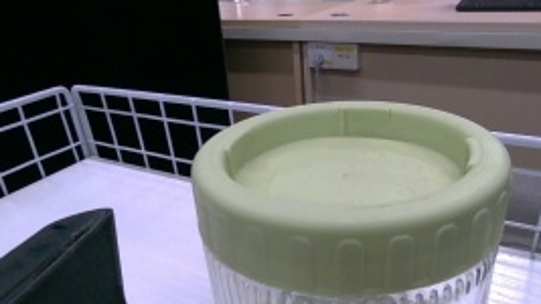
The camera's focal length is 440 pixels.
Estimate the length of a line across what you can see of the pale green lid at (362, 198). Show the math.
Physical span ≈ 6.9 cm
Opposite edges: (197, 198), (507, 198)
Apparent span = 507 - 197 = 310 px
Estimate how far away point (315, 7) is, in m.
1.695
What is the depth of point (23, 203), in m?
0.263
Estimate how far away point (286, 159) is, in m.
0.136
